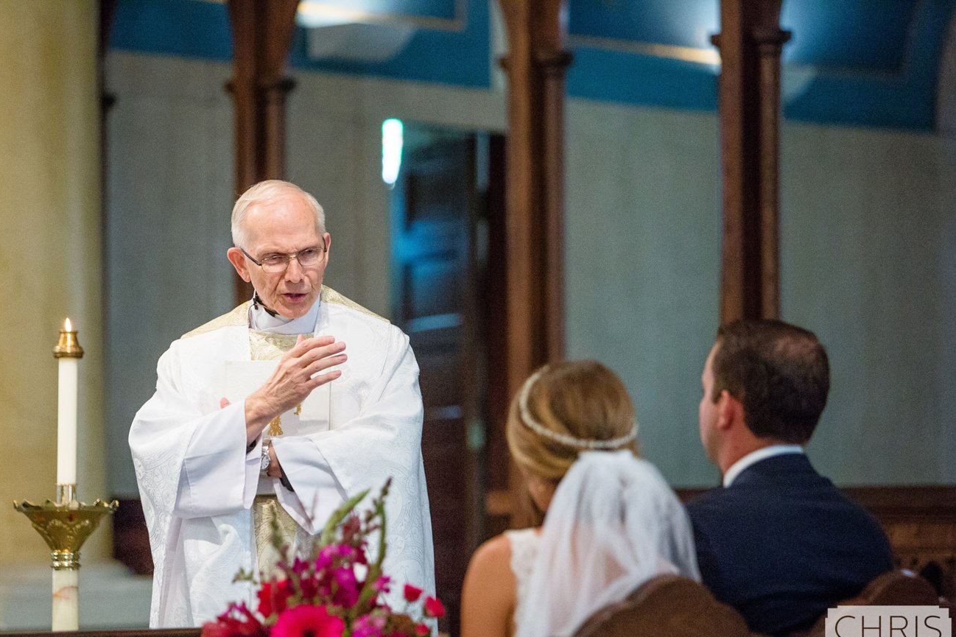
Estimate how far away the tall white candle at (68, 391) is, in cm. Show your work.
Edges: (69, 317), (68, 485)
True size ≈ 32.0 cm
Size in pixels = √((69 − 68)² + (485 − 317)²) = 168 px
Focal length ≈ 2820 px
Distance = focal length × true size ÷ size in pixels = 2820 × 32.0 ÷ 168 = 537.1 cm
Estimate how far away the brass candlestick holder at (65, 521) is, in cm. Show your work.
Edges: (13, 505), (117, 505)
True size ≈ 19.6 cm
Size in pixels = 117 − 13 = 104 px
Distance = focal length × true size ÷ size in pixels = 2820 × 19.6 ÷ 104 = 531.5 cm
